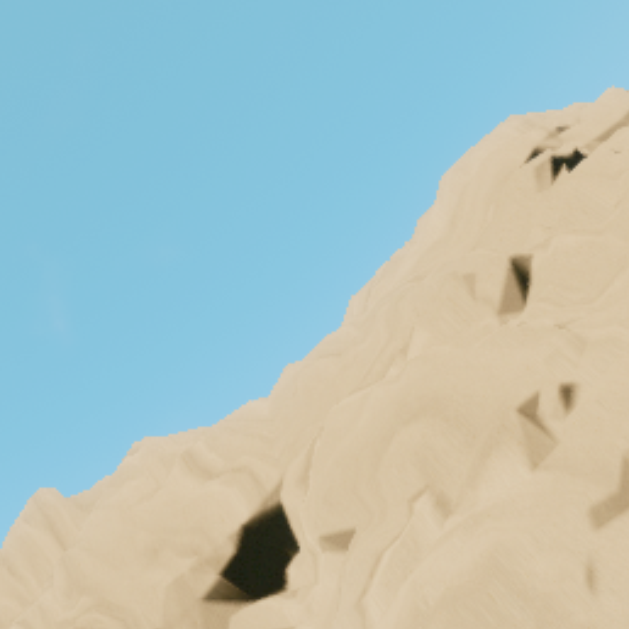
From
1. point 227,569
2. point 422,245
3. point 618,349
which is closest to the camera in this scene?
point 618,349

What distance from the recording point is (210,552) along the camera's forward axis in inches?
692

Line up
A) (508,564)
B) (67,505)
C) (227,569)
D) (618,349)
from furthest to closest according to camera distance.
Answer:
(67,505) > (227,569) > (618,349) > (508,564)

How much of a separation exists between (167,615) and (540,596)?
372 inches

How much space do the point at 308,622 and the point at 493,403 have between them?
677cm

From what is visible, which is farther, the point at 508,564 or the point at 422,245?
the point at 422,245

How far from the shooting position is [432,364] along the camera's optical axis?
597 inches

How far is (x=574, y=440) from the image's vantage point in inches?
501

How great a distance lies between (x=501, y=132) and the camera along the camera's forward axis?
21884 millimetres

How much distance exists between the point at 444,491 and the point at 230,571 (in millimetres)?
6576

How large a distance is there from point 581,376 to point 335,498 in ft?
16.1

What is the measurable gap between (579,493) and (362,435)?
4.61m

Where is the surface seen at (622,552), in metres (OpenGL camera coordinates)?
(3.85, -3.21, -11.09)

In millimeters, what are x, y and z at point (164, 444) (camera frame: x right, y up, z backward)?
(-4362, -3835, -21795)

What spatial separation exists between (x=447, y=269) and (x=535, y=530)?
23.1 feet

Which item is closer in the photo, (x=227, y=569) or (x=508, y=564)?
(x=508, y=564)

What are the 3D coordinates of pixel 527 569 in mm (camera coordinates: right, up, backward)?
(2764, -3556, -11210)

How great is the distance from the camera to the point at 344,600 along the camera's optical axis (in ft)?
44.6

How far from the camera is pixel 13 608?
2258cm

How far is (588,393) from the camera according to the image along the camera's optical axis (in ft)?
43.3

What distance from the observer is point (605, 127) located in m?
20.3

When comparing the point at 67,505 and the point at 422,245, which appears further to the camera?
the point at 67,505

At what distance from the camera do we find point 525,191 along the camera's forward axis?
59.9 ft
